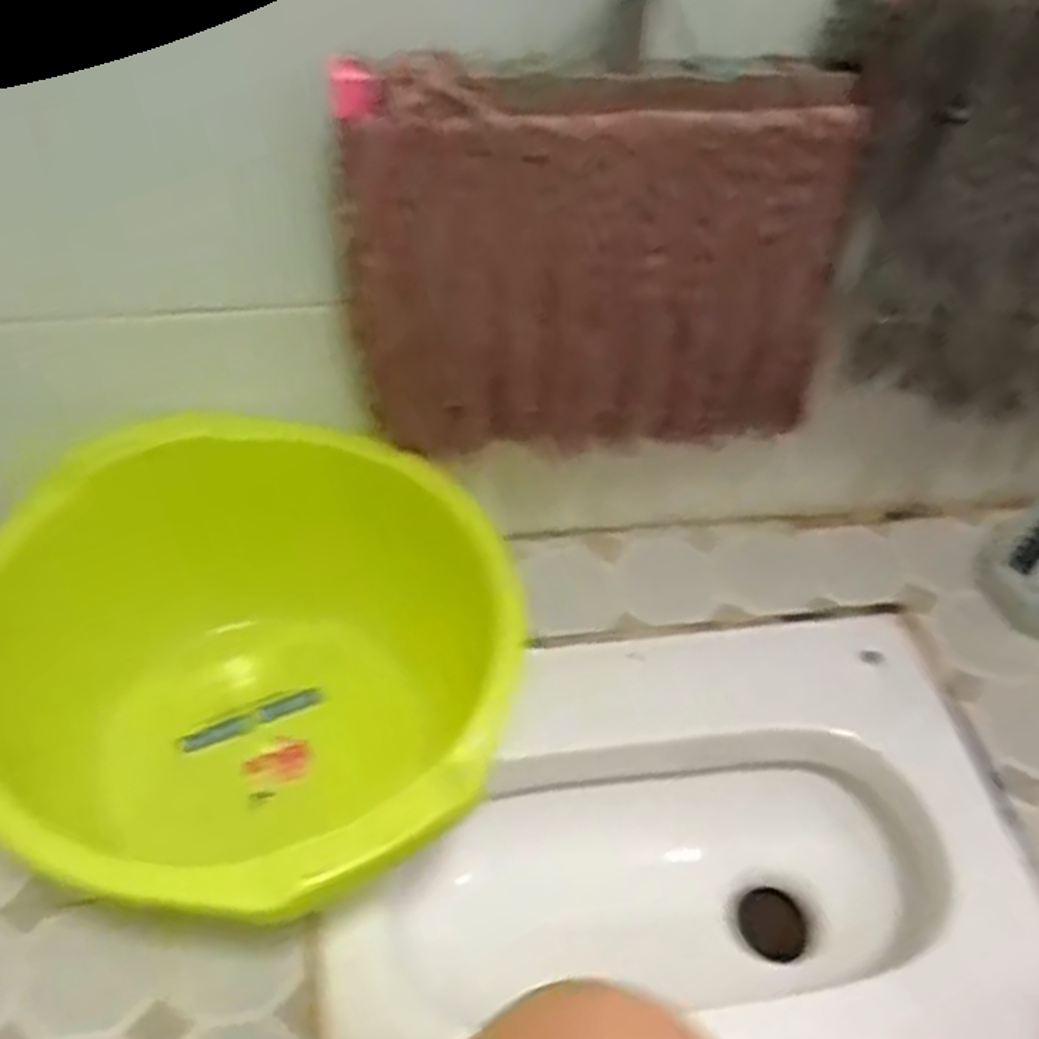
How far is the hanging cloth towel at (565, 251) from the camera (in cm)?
78.0
